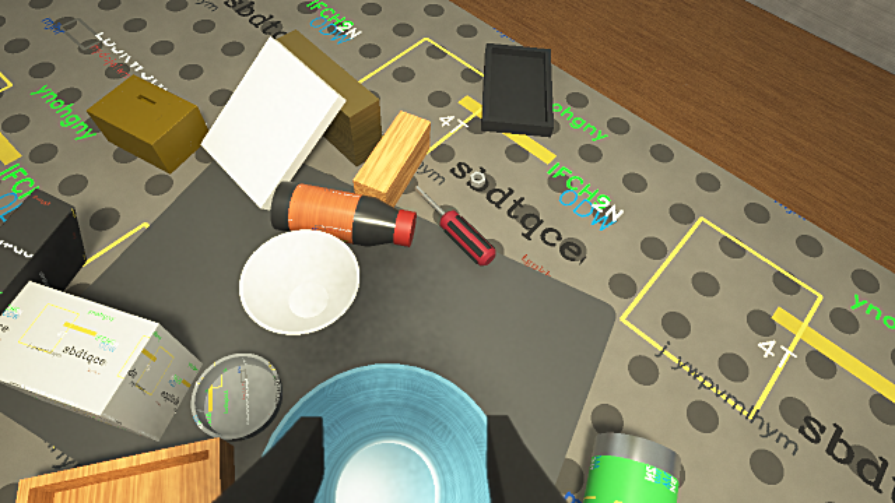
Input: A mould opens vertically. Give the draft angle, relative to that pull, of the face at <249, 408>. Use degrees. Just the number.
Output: 90
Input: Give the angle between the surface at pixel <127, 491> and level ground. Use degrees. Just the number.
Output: 0
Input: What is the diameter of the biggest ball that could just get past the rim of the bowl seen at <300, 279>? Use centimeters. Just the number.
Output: 8.3
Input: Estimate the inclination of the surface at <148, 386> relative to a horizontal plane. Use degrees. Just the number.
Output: 90
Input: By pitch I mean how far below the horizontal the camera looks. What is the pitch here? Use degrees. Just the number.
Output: 59
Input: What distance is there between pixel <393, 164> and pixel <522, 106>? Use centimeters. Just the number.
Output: 17.0
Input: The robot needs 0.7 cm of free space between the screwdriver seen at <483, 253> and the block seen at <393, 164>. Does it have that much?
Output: yes
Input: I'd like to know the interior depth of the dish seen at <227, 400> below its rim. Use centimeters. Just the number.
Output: 1.5
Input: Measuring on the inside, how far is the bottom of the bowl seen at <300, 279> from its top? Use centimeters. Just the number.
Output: 3.6
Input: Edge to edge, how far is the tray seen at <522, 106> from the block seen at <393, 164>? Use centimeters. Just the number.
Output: 5.8
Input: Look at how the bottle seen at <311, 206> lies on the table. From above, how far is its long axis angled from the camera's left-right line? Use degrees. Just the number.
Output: 10
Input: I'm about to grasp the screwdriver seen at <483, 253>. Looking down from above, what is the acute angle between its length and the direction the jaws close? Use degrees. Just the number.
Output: 49
